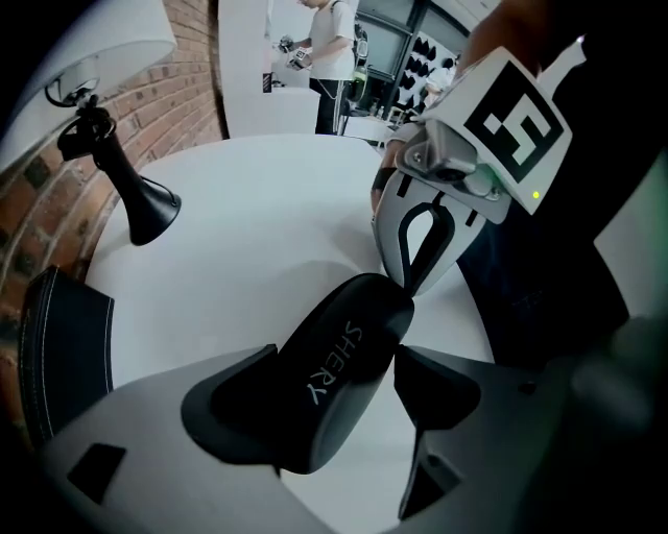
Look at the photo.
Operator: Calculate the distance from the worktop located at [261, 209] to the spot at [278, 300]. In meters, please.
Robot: approximately 0.121 m
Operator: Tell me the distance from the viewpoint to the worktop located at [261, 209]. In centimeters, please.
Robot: approximately 18.3 cm
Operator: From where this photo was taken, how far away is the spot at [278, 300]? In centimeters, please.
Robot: approximately 14.0 cm
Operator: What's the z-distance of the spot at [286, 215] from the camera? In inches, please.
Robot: approximately 7.3 in
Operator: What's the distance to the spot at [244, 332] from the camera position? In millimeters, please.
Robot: approximately 122 mm
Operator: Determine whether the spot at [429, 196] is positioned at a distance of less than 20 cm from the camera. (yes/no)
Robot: yes
